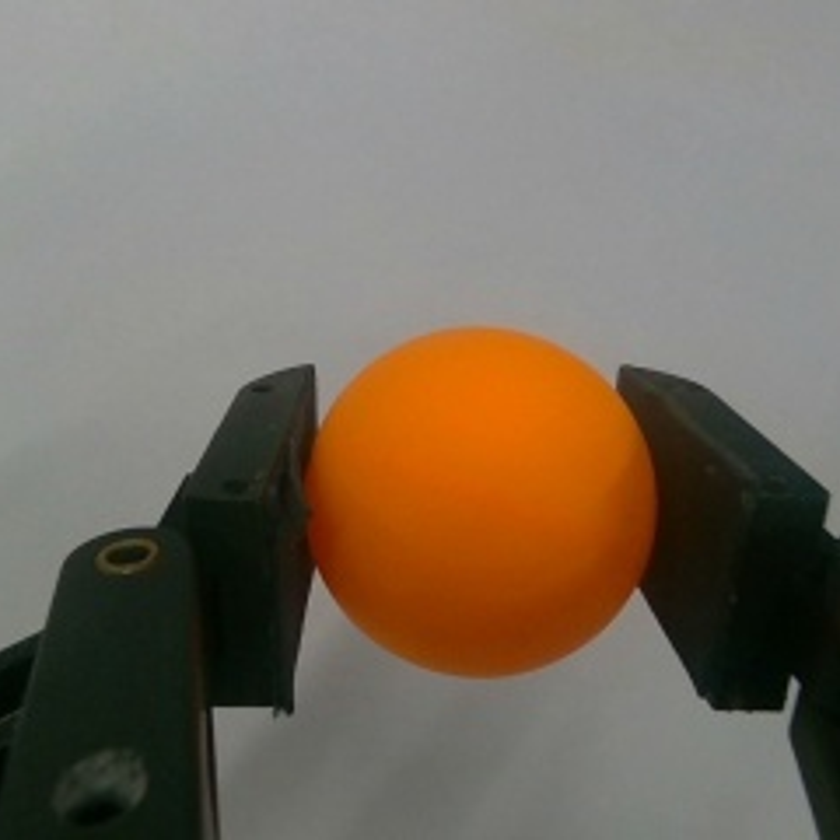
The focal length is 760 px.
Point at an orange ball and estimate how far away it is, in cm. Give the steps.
Location: (477, 477)
Opposite edges: (309, 502), (656, 502)
Size in the image = 656 - 309 = 347 px
True size ≈ 4.1 cm
Depth = focal length · true size / size in the image = 760 · 4.1 / 347 = 9.0 cm
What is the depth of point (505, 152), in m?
0.215
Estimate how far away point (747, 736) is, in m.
0.153
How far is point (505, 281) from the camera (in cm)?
19.4
